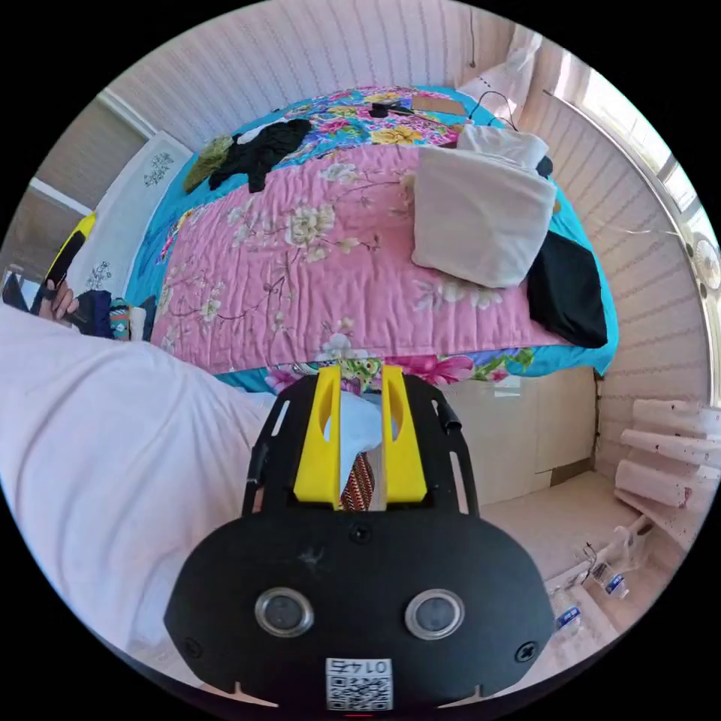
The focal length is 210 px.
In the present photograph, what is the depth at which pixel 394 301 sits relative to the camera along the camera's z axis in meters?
0.539

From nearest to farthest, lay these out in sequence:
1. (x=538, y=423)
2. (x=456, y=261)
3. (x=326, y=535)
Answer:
(x=326, y=535), (x=456, y=261), (x=538, y=423)

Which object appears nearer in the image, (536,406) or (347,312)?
(347,312)

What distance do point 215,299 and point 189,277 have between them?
0.270m

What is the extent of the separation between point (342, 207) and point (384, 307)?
0.405m

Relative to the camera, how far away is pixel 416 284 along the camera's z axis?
1.758 ft

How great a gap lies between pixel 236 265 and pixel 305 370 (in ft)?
1.648

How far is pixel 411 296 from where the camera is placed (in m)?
0.534

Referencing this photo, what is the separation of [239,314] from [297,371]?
292 millimetres

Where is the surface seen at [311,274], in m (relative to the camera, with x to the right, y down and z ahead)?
(-0.149, -0.277, 0.585)

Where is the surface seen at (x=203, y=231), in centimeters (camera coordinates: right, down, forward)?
(-76.8, -66.0, 72.9)

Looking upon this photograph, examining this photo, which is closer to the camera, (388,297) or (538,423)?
(388,297)

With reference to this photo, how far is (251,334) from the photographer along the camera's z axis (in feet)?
1.994

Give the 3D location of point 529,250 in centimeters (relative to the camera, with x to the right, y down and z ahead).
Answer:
(37.6, -26.3, 34.3)

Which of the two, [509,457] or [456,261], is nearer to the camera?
[456,261]

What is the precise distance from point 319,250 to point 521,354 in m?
0.668

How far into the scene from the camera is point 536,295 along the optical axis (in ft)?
1.465

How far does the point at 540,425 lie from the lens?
0.931 metres

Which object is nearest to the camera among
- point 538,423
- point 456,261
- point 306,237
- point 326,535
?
point 326,535

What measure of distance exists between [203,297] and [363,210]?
672 millimetres

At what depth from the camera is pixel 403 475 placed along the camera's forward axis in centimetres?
6.5

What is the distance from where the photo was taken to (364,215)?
1.902ft

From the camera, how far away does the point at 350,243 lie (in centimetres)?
57.8
